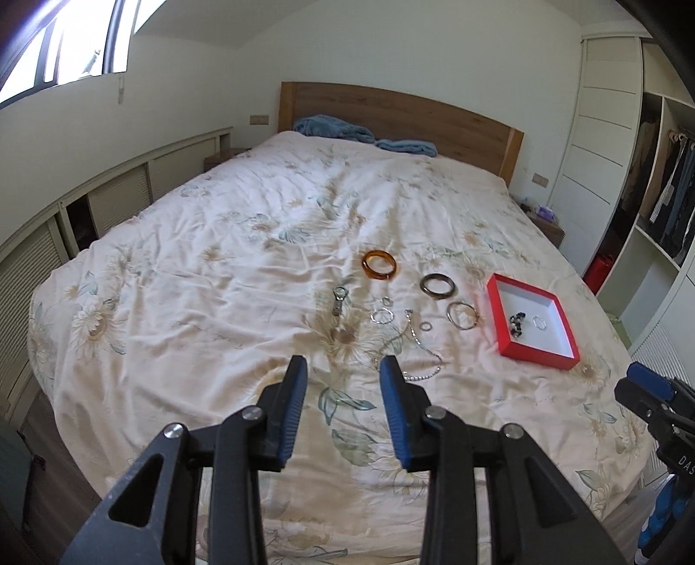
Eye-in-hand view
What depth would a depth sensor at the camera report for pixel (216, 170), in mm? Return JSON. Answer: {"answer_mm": 1048}
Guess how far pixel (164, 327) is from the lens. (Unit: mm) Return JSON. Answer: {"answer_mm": 348}
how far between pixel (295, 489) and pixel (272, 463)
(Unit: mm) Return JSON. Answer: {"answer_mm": 200}
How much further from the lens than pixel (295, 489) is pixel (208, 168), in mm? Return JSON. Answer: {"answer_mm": 1455}
